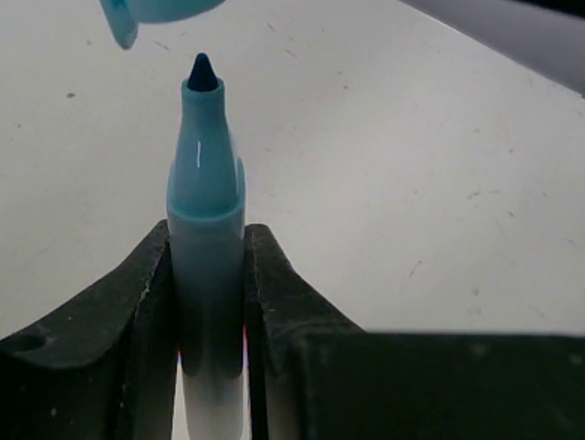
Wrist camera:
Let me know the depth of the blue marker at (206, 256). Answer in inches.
It's roughly 4.2 in from the lens.
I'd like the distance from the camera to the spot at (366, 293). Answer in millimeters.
460 mm, roughly.
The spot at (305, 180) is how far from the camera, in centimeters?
The depth is 50.9 cm.
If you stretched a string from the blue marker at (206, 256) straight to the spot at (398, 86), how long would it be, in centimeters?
Straight line: 54.3 cm.
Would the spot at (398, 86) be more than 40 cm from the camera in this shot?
yes
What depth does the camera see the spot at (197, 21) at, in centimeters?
59.5 cm.
